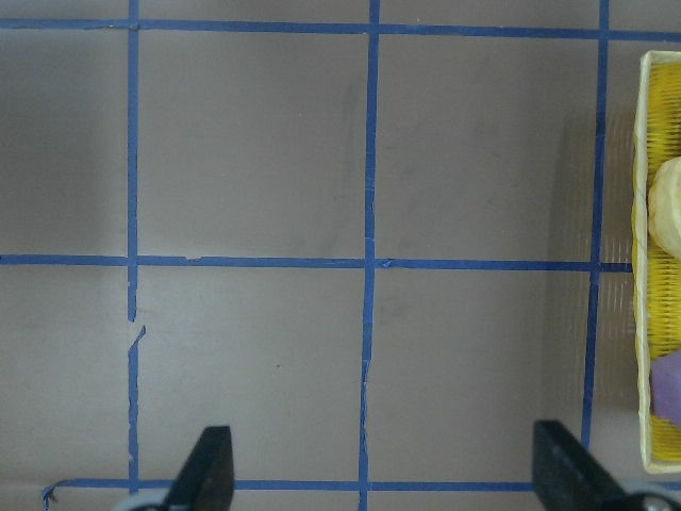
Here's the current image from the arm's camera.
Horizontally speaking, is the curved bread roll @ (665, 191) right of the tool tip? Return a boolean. true
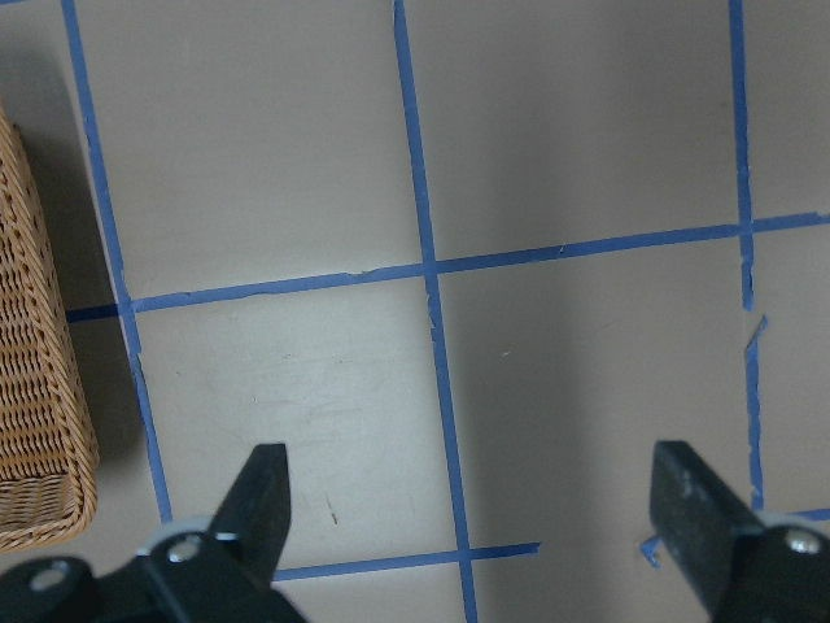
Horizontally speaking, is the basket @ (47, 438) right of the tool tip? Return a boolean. false
